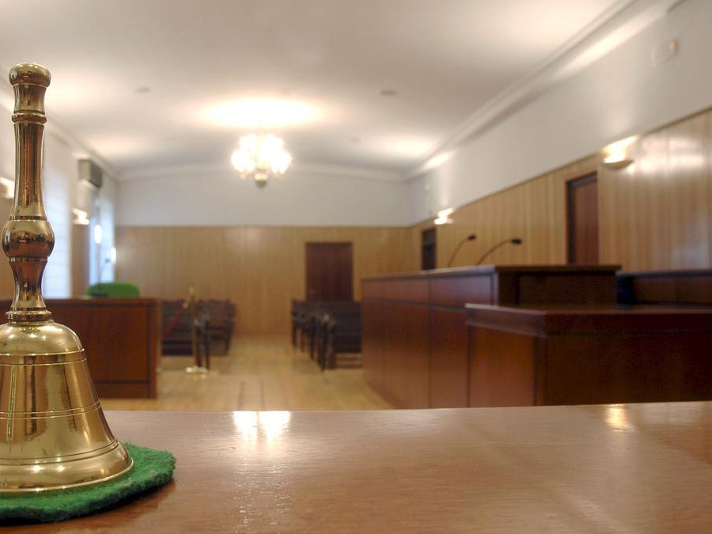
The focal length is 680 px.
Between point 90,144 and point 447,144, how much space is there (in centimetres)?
608

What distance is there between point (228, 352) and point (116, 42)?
472cm

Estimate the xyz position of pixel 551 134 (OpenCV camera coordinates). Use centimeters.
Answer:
(233, -158, 832)

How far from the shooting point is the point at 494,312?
10.0 feet

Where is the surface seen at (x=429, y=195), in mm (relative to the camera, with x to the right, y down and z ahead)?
(1440, -1426, 13589)

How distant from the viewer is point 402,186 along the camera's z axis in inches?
598

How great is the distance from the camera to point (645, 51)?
638 cm

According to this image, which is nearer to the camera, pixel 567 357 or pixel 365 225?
pixel 567 357

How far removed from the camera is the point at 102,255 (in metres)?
13.1

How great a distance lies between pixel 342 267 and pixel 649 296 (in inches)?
371

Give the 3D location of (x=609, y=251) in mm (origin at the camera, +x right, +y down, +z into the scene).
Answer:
(2597, -154, 7163)

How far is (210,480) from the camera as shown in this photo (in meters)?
0.49

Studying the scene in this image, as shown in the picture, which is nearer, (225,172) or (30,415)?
(30,415)

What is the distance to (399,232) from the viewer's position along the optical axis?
49.8ft

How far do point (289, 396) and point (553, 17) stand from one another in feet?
14.0

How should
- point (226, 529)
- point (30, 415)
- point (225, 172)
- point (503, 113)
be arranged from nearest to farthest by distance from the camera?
point (226, 529) → point (30, 415) → point (503, 113) → point (225, 172)

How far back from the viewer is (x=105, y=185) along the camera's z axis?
519 inches

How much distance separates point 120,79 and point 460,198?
5.95 metres

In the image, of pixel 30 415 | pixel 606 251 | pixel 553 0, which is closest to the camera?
pixel 30 415

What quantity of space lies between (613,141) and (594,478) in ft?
23.0

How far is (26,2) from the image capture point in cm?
585

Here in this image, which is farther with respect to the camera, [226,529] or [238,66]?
[238,66]

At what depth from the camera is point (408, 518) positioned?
1.36ft
